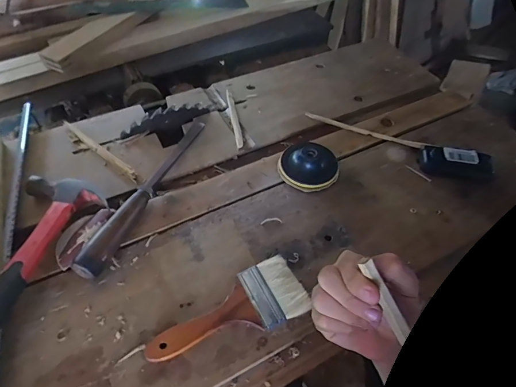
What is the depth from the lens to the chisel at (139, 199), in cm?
50.6
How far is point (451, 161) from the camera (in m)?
0.529
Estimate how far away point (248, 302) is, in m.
0.395
